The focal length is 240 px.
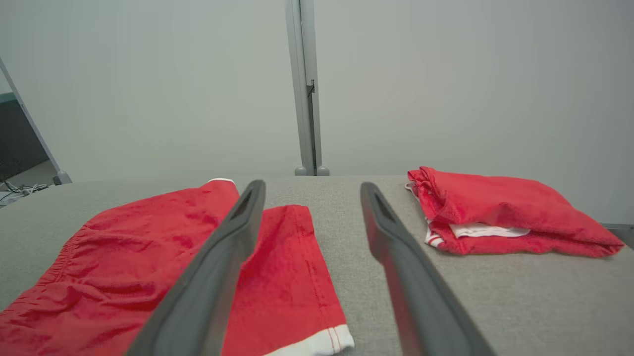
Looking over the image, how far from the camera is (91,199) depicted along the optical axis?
437 millimetres

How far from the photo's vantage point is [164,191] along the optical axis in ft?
1.447

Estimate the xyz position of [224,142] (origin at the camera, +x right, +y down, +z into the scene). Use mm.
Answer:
(-290, -105, 767)

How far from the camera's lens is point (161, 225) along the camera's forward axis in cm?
30.7

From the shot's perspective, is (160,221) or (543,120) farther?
(543,120)

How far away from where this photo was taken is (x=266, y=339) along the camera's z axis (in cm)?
18.6

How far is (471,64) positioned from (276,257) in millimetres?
643

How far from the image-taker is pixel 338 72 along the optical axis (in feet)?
2.062

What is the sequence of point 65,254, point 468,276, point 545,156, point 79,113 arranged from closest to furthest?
1. point 468,276
2. point 65,254
3. point 545,156
4. point 79,113

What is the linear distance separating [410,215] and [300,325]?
20.4 centimetres

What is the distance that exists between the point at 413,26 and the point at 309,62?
26.1 centimetres

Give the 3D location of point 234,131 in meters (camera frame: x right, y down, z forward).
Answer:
(-0.253, -0.136, 0.746)

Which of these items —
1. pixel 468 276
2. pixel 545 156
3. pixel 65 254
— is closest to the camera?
pixel 468 276

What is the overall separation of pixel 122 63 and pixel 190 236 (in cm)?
71.0

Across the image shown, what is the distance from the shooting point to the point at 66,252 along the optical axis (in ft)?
0.857

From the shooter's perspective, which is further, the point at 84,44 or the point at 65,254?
the point at 84,44

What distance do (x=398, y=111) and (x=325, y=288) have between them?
1.840 ft

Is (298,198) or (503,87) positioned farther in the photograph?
(503,87)

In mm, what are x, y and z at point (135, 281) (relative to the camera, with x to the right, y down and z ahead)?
(-161, 95, 210)

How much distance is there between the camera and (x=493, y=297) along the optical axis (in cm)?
21.4

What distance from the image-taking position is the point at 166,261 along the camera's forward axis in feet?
0.809

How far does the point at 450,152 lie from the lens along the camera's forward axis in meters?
0.688

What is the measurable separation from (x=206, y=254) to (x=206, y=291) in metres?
0.012
